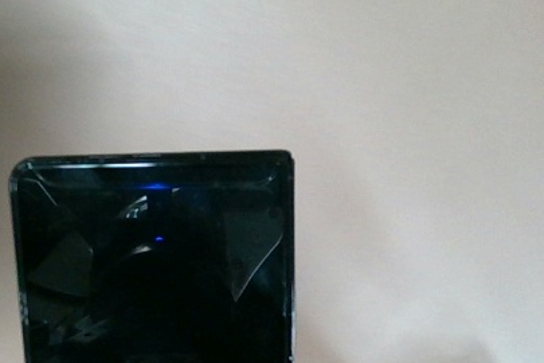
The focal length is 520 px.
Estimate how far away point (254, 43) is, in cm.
25.5
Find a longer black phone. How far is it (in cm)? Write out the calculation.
Position in the image: (155, 258)
Edges: (26, 357), (290, 355)
Apparent span = √((290 - 26)² + (357 - 355)²) = 264 px
Actual span ≈ 6.8 cm
Depth = focal length · actual span / apparent span = 520 · 6.8 / 264 = 13.4 cm
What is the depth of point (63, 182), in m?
0.125
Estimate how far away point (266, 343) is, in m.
0.135
